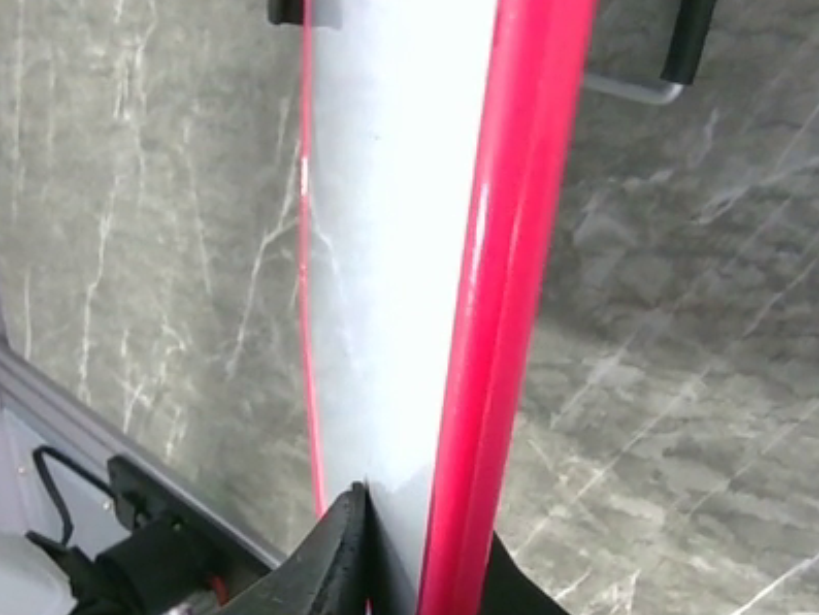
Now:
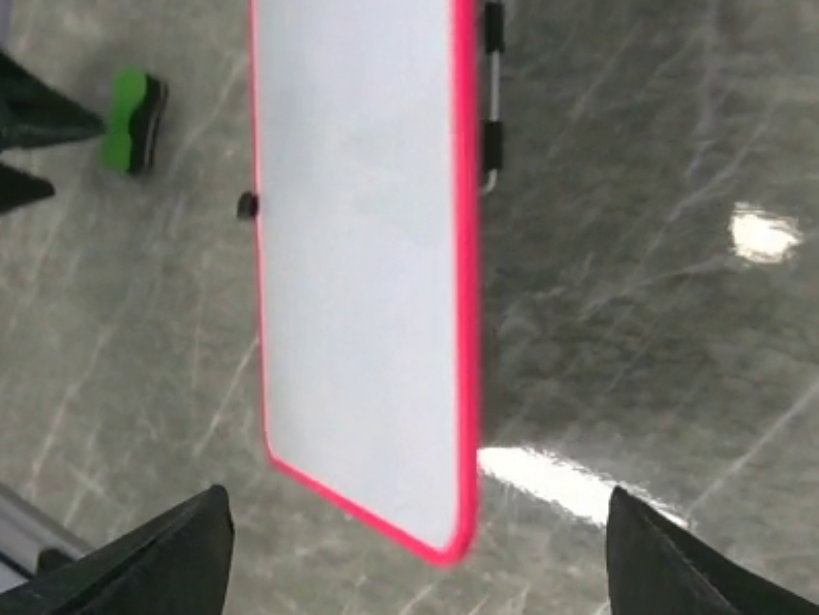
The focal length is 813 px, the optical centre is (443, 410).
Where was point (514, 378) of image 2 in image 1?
[604, 306]
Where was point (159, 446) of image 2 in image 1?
[191, 359]
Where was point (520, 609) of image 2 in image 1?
[630, 594]
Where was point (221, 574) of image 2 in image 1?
on the gripper
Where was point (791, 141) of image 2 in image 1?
out of view
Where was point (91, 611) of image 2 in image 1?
on the gripper
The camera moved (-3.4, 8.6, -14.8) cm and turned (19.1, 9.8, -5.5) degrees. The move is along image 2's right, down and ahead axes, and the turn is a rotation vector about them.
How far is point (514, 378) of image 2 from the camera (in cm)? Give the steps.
Match in image 1: (604, 306)
Lens distortion: small
With the camera's turn undone = (604, 306) rotated by (-19.1, -9.8, 5.5) degrees = (459, 589)
Disparity in y = 589 - 378 = 211 px
Pixels from centre = 589 - 410 = 179 px
Depth = (focal length * move down - pixels from centre * move ahead) / disparity = (813 * 8.6 - 179 * (-14.8)) / 211 = (6991.8 - (-2649.2)) / 211 = 9641 / 211 = 45.7 cm
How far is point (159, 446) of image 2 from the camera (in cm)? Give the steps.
Match in image 1: (191, 359)
Lens distortion: small
With the camera's turn undone = (191, 359) rotated by (-19.1, -9.8, 5.5) degrees = (9, 608)
Disparity in y = 608 - 446 = 162 px
Pixels from centre = 608 - 410 = 198 px
Depth = (focal length * move down - pixels from centre * move ahead) / disparity = (813 * 8.6 - 198 * (-14.8)) / 162 = (6991.8 - (-2930.4)) / 162 = 9922.2 / 162 = 61.2 cm
